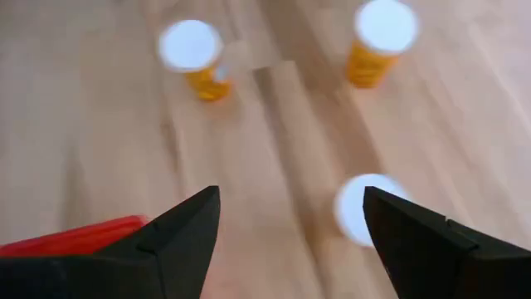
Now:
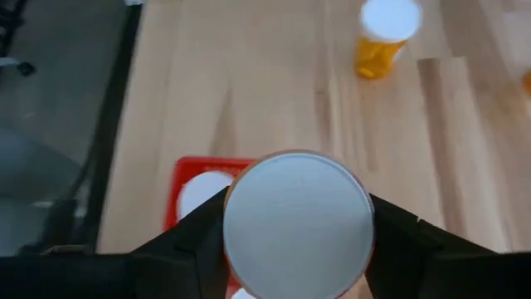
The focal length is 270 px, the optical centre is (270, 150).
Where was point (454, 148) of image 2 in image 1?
[297, 149]
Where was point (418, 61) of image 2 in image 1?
[253, 72]
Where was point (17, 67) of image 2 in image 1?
out of view
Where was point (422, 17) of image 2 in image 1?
[251, 26]
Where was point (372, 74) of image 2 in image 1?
[212, 96]
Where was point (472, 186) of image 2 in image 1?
[318, 181]
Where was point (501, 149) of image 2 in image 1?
[337, 140]
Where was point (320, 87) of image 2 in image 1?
[166, 120]
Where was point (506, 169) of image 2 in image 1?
[343, 157]
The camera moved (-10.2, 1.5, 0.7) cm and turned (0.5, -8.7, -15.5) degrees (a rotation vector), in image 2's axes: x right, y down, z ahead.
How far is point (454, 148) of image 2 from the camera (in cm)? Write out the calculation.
In image 1: (297, 149)
Lens distortion: small
With the camera's turn undone = (297, 149) rotated by (-0.5, 8.7, 15.5) degrees = (338, 164)
Shift in x = 338 − 454 = -116 px
Pixels from centre = 338 − 270 = 68 px
Depth = (focal length × move right − pixels from centre × move ahead) ÷ shift = (270 × (-10.2) − 68 × 0.7) ÷ (-116) = (-2754 − 47.6) ÷ (-116) = -2801.6 ÷ (-116) = 24.2 cm
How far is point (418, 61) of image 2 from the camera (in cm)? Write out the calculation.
In image 1: (253, 72)
Lens distortion: small
With the camera's turn undone = (253, 72) rotated by (-0.5, 8.7, 15.5) degrees = (315, 78)
Shift in x = 315 − 418 = -103 px
Pixels from centre = 315 − 270 = 45 px
Depth = (focal length × move right − pixels from centre × move ahead) ÷ shift = (270 × (-10.2) − 45 × 0.7) ÷ (-103) = (-2754 − 31.5) ÷ (-103) = -2785.5 ÷ (-103) = 27.0 cm
